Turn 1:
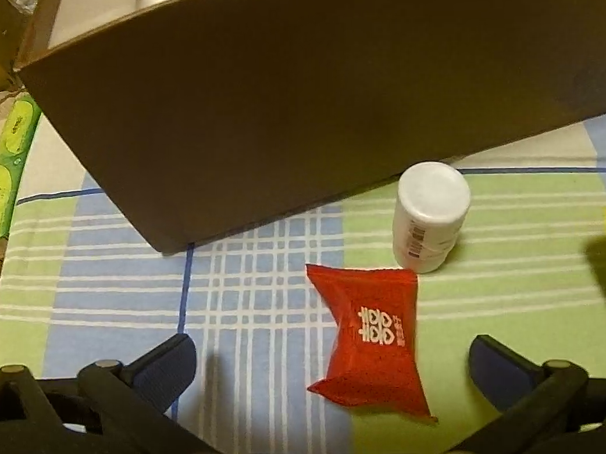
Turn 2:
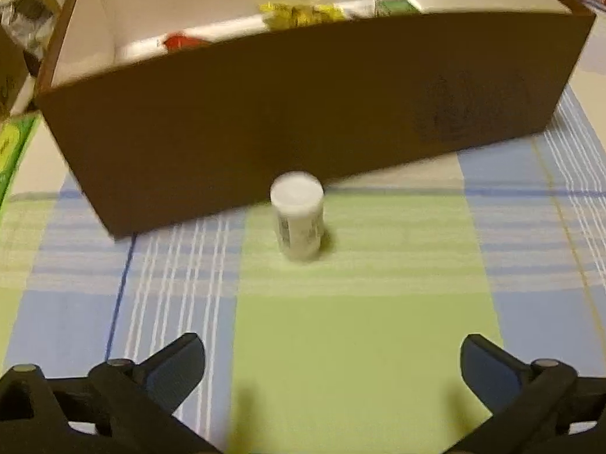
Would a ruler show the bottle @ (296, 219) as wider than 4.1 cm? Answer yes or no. no
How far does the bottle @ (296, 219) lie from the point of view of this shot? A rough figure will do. roughly 22 cm
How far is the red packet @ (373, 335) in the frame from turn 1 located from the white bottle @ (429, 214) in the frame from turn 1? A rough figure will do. roughly 5 cm
